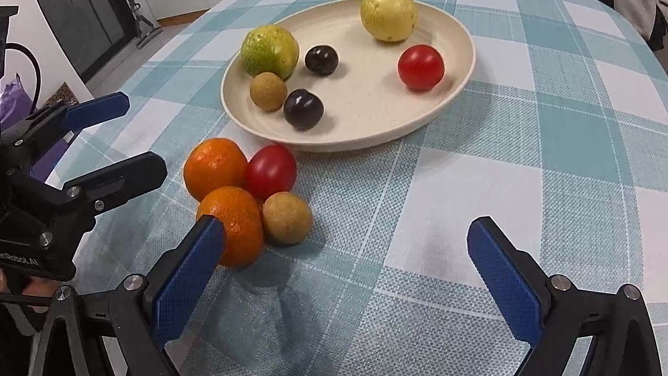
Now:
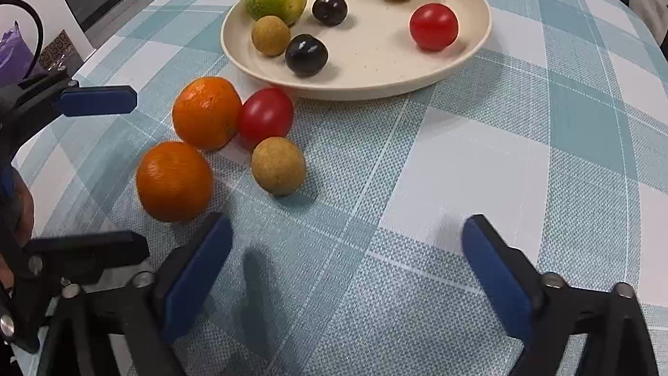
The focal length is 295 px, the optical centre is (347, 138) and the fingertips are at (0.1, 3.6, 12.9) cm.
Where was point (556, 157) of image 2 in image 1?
[548, 178]
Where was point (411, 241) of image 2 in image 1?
[415, 275]
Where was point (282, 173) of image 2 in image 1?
[291, 223]
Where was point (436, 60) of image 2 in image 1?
[426, 100]
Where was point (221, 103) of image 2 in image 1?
[228, 164]
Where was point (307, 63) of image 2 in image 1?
[305, 117]
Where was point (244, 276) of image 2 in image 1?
[265, 321]
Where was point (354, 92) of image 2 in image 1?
[351, 143]
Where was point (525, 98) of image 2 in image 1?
[515, 124]
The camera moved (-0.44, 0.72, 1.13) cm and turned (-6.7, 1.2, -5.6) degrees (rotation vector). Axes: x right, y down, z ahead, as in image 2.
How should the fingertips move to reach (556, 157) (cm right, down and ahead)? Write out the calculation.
Same point in image 1: (548, 178)
Lens distortion: too large to triangulate
Depth ≈ 13.3 cm
Right of the camera ≈ 11.6 cm
Down from the camera ≈ 1.1 cm
From the fingertips = (right, down, depth) - fingertips = (11.6, 1.1, 13.3) - (0.1, 3.6, 12.9) = (11.5, -2.5, 0.4) cm
Is that point where the fingertips would close? no
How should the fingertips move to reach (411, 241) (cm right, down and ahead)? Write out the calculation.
Same point in image 1: (415, 275)
Lens distortion: too large to triangulate
Depth ≈ 11.9 cm
Right of the camera ≈ 2.8 cm
Down from the camera ≈ 4.4 cm
From the fingertips = (right, down, depth) - fingertips = (2.8, 4.4, 11.9) - (0.1, 3.6, 12.9) = (2.7, 0.8, -1.0) cm
Is that point where the fingertips would close? maybe
